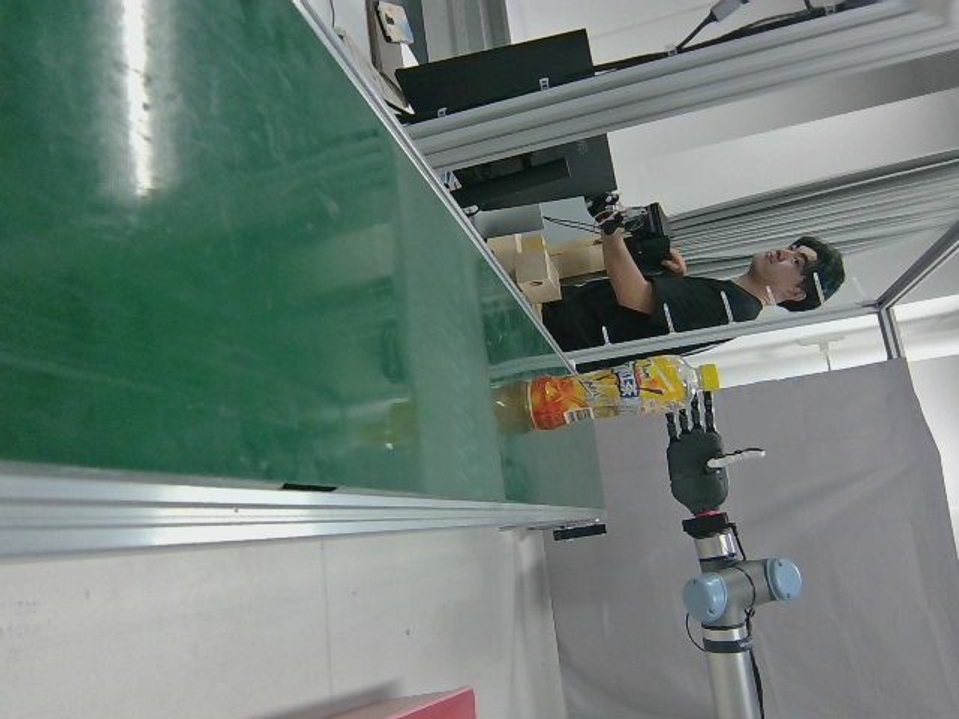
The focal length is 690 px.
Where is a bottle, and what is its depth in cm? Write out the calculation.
Pixel: (591, 393)
Opposite edges: (603, 370), (611, 415)
Size in pixels = √((611 − 603)² + (415 − 370)²) = 46 px
Actual size ≈ 6.0 cm
Depth = focal length × actual size / size in pixels = 690 × 6.0 / 46 = 90.0 cm
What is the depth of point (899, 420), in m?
1.583
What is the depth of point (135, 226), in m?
0.207
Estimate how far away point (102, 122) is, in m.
0.201
